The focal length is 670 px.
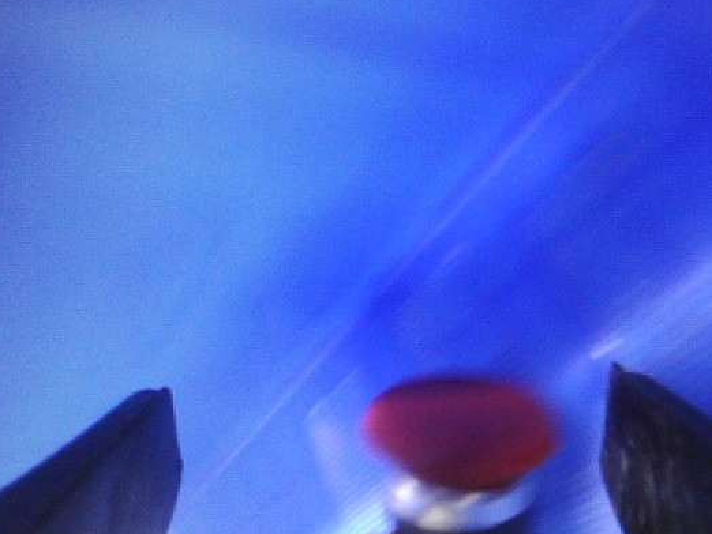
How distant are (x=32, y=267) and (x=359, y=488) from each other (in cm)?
11.9

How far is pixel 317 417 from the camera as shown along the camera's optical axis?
21.8 centimetres

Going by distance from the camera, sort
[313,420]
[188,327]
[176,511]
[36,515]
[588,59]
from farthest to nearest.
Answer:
[176,511]
[313,420]
[188,327]
[588,59]
[36,515]

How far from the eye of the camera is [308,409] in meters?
0.22

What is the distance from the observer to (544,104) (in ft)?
0.47

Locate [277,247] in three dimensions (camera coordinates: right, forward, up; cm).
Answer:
(-1.7, 14.9, 0.4)

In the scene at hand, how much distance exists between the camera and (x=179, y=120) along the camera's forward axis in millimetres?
107

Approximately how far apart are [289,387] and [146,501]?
11.9 cm

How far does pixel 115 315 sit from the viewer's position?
147 millimetres

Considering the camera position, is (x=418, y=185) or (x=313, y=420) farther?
(x=313, y=420)

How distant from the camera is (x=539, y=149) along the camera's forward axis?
0.15 meters

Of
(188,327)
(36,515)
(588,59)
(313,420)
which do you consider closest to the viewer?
(36,515)

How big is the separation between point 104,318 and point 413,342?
78 mm

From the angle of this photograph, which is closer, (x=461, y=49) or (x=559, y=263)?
(x=461, y=49)

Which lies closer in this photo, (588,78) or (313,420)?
(588,78)

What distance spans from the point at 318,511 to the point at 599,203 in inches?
5.45

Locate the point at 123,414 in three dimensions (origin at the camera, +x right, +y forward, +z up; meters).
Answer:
(-0.035, 0.103, -0.022)

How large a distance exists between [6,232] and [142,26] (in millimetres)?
45

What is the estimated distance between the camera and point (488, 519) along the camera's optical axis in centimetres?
12.8

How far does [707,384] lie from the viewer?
0.12m

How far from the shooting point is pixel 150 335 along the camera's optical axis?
160 millimetres

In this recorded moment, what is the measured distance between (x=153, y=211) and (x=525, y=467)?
0.08 metres

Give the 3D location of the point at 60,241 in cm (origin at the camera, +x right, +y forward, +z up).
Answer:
(-5.2, 12.1, 0.5)
